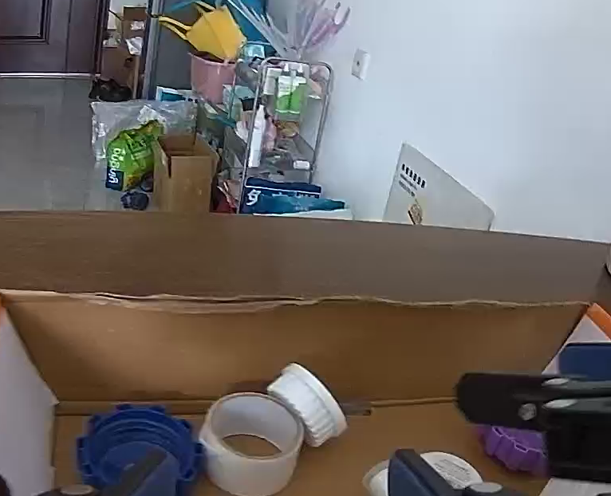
Operator: Compared with the spot at (559,182), is the spot at (22,427) farther from the camera? Format: JSON
Robot: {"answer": false}
Operator: Am I right that the spot at (65,257) is closer to the camera than the spot at (445,130), or not? Format: JSON
Robot: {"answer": true}
Operator: I want to know how far the spot at (288,242) is from the camera. Answer in centimeters. Round it. Format: JSON
Robot: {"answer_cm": 48}
Operator: When you look at this photo, can you tell me which of the two, the spot at (290,33) or the spot at (285,257), is positioned farther away from the camera that took it? Format: JSON
Robot: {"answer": "spot at (290,33)"}
